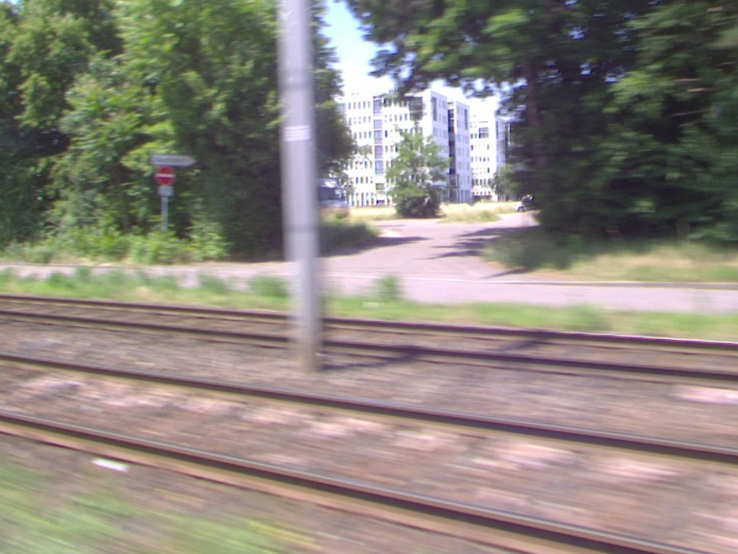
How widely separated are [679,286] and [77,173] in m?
21.1

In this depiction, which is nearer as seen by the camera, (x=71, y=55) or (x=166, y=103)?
(x=166, y=103)

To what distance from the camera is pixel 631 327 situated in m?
9.28

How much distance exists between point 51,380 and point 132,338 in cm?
221

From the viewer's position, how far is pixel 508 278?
17954 millimetres

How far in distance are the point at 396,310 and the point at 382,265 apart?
11303mm

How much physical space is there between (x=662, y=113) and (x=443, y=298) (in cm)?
861

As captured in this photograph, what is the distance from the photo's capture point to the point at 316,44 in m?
7.35

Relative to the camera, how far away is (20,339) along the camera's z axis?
10414 mm

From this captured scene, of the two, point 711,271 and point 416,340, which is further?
point 711,271

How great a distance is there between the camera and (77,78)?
110ft

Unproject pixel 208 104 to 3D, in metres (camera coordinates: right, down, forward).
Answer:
(-4.94, -5.17, 24.27)

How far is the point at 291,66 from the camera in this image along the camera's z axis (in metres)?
7.28

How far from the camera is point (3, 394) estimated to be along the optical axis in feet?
24.9

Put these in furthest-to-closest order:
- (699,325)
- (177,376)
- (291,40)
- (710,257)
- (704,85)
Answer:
1. (704,85)
2. (710,257)
3. (699,325)
4. (177,376)
5. (291,40)

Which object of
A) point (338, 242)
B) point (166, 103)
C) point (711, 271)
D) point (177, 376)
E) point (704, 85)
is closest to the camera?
point (177, 376)

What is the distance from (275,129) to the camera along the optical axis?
2446 cm

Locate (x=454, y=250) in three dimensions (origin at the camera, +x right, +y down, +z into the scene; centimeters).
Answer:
(279, -81, 2508)

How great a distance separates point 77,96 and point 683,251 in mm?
21033

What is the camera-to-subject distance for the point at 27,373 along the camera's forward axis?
27.6 ft

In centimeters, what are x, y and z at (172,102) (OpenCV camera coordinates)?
(-620, -531, 2482)

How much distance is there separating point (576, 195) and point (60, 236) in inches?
786

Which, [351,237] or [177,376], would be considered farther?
[351,237]
